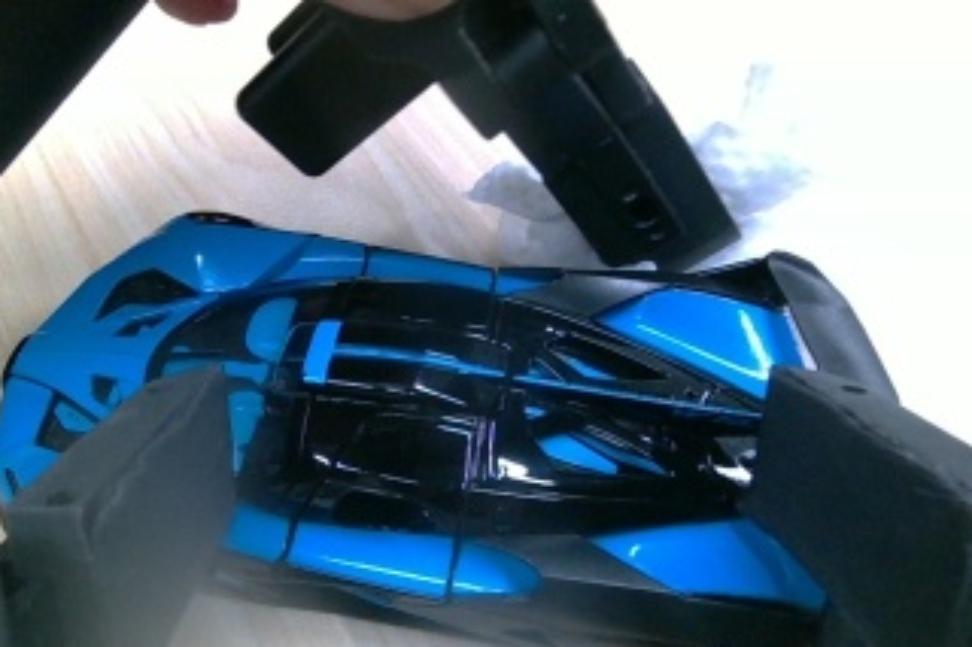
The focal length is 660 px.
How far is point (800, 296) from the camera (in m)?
0.106
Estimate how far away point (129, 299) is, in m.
0.122
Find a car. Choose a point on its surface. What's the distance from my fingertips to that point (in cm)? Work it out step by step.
Where the fingertips would meet: pixel (485, 402), depth ~ 11.2 cm
Car: pixel (493, 417), depth ~ 9.8 cm
Forward = object depth - fingertip depth = 9.8 - 11.2 = -1.4 cm
Right of the fingertips ~ 0.0 cm
Down from the fingertips ~ 0.2 cm
Straight-line distance = sqrt(forward**2 + right**2 + down**2) = sqrt((-1.4)**2 + 0.0**2 + 0.2**2) = 1.4 cm
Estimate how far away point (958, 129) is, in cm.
18.8
